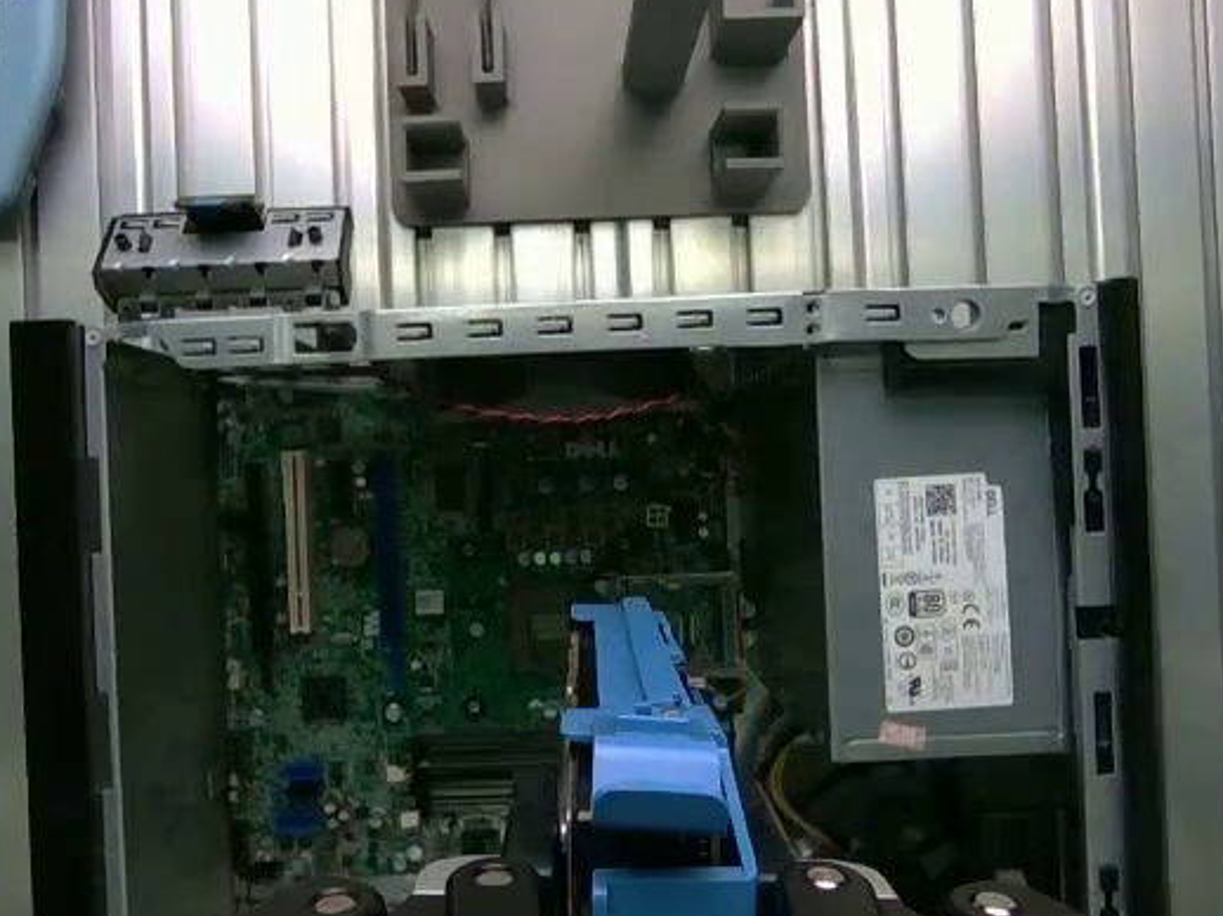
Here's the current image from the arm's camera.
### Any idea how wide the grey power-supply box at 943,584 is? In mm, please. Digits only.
77

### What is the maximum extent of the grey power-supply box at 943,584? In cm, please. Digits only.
12.2

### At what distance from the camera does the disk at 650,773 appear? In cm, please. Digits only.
12.7

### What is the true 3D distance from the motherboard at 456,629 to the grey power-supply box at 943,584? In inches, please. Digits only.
9.1

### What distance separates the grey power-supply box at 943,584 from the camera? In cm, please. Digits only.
30.9

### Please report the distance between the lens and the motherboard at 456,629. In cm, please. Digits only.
45.1

